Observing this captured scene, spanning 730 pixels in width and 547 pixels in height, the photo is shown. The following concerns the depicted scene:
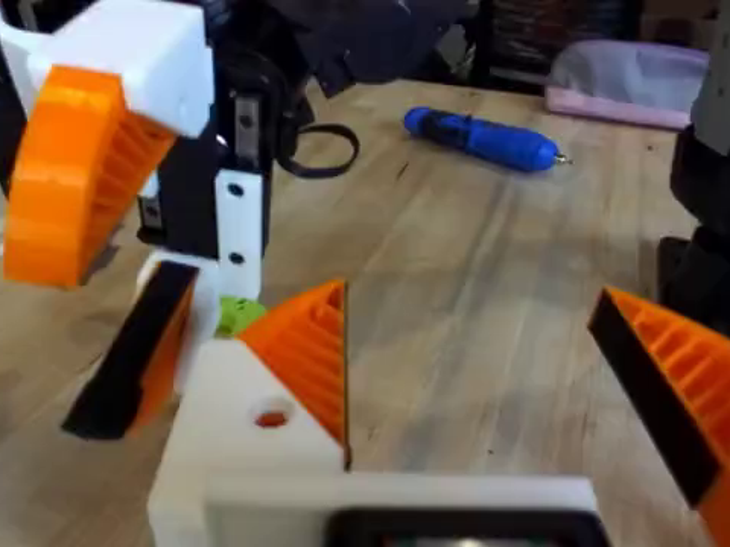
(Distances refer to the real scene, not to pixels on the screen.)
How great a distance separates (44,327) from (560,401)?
1.280 feet

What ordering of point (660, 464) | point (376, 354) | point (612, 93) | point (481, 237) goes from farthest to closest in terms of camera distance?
point (612, 93), point (481, 237), point (376, 354), point (660, 464)

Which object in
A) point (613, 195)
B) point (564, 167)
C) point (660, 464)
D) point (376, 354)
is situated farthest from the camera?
point (564, 167)

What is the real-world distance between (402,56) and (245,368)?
0.603ft

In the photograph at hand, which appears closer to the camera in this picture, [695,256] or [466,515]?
[466,515]

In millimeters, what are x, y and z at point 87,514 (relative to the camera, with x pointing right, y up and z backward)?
(-155, -135, -302)

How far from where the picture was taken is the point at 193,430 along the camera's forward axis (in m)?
0.11

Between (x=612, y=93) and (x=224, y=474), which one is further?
(x=612, y=93)

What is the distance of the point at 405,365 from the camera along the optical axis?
40.4cm

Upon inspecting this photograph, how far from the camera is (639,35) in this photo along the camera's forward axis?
1654 mm

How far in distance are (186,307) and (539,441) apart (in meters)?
0.24

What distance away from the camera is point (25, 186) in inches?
4.78

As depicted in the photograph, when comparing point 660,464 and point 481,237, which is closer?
point 660,464

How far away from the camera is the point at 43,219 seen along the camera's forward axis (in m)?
0.12

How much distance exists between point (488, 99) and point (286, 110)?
721 mm

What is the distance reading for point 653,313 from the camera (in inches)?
6.15

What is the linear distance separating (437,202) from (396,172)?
8.3 cm

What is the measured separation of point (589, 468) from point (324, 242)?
30.2cm

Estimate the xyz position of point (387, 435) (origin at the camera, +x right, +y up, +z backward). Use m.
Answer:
(0.014, -0.103, -0.353)

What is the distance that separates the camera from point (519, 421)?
366 millimetres

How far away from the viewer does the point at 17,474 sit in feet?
1.05

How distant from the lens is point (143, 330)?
0.21 m

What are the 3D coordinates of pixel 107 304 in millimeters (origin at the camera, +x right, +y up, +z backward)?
(-214, -26, -451)
